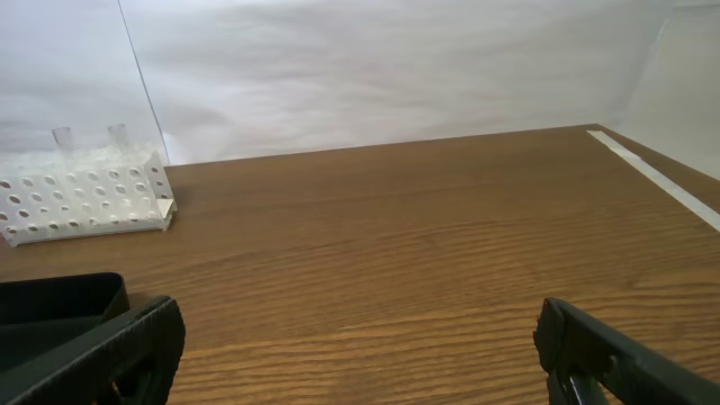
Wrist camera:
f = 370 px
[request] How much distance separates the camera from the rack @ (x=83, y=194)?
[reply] 41.5cm
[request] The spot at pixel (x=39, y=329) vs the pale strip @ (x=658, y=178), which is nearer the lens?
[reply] the spot at pixel (x=39, y=329)
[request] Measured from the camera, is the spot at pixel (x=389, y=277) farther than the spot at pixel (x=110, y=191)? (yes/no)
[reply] no
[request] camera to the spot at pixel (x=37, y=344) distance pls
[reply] 30.8cm
